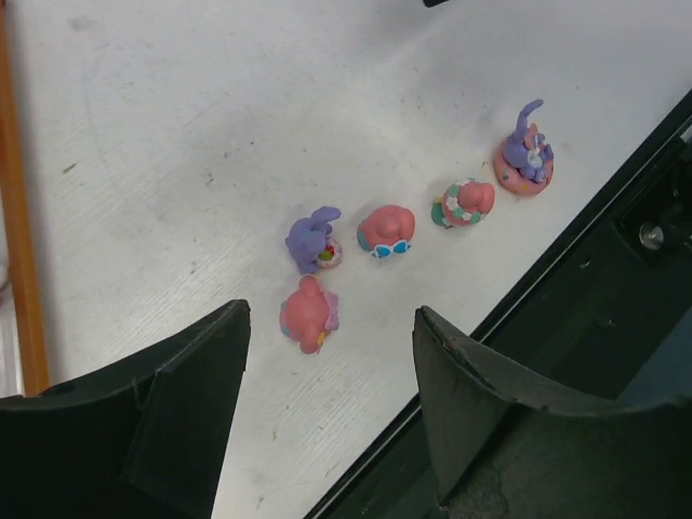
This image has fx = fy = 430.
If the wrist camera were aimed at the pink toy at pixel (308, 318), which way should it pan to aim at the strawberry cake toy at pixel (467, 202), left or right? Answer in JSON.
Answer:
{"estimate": "right"}
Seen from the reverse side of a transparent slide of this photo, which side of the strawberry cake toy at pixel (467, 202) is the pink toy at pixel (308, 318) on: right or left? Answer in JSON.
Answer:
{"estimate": "right"}
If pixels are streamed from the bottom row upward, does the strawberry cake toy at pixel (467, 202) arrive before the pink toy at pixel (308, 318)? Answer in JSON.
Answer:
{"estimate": "no"}
